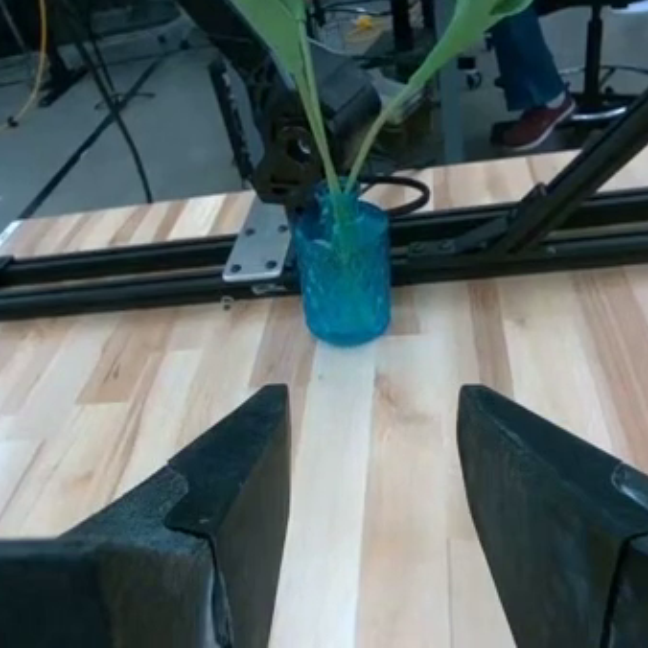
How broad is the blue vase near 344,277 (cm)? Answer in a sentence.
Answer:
In reality, the blue vase near 344,277 is 6.3 cm wide.
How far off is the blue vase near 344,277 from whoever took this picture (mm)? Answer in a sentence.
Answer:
The distance between the lens and the blue vase near 344,277 is 415 mm.
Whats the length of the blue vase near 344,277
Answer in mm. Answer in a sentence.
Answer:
At its longest, the blue vase near 344,277 measures roughly 106 mm.
